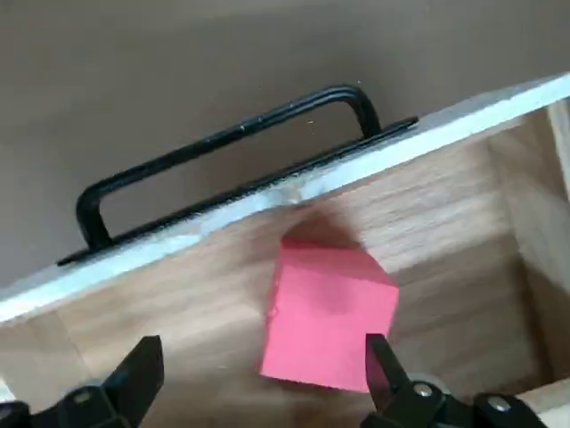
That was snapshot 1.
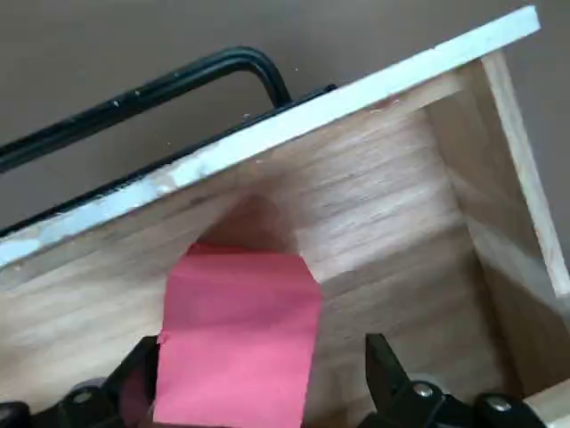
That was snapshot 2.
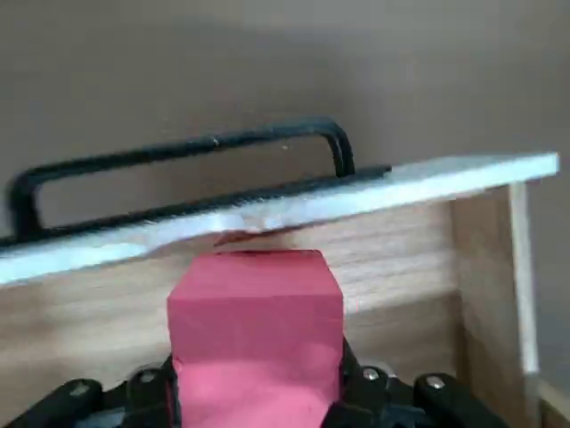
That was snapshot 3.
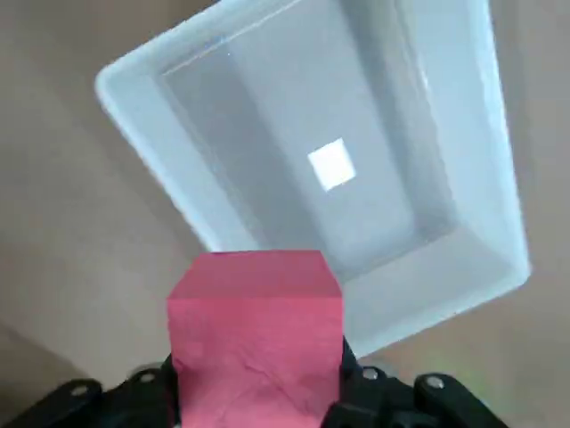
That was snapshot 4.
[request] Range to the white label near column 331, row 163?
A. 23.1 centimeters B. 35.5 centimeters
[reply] B.
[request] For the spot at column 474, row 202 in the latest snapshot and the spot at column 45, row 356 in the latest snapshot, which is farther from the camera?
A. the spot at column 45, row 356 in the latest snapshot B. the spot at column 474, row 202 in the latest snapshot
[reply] A.
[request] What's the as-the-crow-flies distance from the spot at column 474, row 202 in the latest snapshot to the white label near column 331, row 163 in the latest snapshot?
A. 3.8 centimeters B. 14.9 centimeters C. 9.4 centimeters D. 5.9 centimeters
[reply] B.
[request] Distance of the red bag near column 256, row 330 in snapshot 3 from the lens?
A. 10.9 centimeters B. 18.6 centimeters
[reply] A.
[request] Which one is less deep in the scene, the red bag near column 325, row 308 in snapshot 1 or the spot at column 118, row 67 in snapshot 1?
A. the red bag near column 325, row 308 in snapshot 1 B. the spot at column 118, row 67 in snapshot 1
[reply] A.
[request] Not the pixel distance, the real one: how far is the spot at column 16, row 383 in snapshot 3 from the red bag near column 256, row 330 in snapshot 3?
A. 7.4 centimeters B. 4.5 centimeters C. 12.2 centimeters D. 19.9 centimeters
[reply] D.
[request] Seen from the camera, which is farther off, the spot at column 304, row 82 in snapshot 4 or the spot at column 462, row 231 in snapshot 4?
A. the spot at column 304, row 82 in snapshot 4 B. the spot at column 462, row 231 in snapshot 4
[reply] B.
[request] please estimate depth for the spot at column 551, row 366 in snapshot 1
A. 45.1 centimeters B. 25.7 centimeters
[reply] B.
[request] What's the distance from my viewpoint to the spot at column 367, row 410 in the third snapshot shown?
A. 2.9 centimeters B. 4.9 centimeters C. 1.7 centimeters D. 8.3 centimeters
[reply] D.
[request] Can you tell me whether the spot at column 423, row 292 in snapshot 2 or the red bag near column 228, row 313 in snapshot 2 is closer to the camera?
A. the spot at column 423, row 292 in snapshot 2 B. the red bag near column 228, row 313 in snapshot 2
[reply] B.
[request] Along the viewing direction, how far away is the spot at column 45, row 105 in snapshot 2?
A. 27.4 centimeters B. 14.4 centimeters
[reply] A.
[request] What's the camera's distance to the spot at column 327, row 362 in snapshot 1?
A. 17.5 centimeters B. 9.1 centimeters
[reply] A.
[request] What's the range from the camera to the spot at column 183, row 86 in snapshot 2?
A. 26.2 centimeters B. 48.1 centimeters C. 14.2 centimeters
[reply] C.
